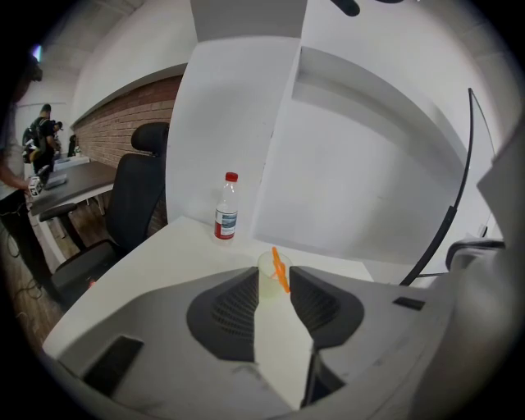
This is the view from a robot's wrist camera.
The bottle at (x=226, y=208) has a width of 5.5 centimeters.
